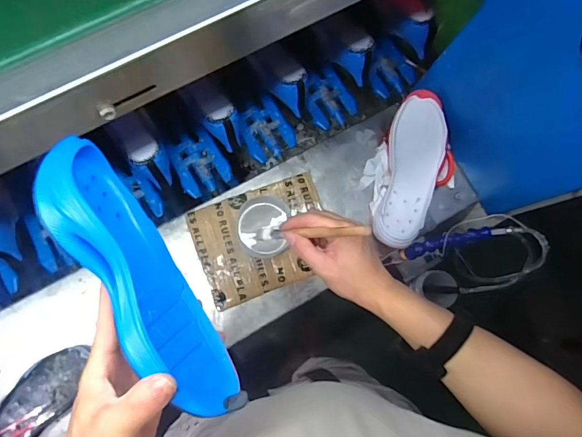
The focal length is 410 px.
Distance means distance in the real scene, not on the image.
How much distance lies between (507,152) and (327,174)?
0.309 meters

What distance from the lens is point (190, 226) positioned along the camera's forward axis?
70.8cm

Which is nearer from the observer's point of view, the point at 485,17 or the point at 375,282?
the point at 375,282

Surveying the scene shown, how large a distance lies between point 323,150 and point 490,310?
63.48 inches

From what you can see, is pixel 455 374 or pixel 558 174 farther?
pixel 558 174

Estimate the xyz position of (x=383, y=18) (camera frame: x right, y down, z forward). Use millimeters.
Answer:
(196, -425, 888)

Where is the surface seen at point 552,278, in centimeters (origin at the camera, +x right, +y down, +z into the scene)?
(101.7, 23.7, 165.6)

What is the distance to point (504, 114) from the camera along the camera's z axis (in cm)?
69.5

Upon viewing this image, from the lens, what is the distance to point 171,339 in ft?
1.063

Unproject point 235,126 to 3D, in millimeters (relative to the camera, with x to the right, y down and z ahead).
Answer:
(-100, -164, 727)

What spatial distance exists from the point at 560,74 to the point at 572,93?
3.0 centimetres

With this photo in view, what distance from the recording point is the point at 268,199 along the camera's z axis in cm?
69.0

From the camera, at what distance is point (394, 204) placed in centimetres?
74.4

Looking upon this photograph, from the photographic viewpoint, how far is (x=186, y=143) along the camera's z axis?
0.781 m

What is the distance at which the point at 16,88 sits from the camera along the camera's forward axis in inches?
12.90

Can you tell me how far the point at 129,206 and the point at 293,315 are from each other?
46.71 inches

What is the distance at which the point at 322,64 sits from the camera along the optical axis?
2.803 ft

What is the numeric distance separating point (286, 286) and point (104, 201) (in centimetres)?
42.0

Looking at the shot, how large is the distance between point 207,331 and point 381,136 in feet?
1.879

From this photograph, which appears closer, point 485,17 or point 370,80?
point 485,17

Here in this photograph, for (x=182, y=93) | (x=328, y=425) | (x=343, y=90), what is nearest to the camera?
(x=328, y=425)

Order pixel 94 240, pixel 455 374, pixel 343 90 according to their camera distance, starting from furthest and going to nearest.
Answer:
pixel 343 90 > pixel 455 374 > pixel 94 240

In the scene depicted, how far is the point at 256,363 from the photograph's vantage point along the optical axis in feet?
4.826
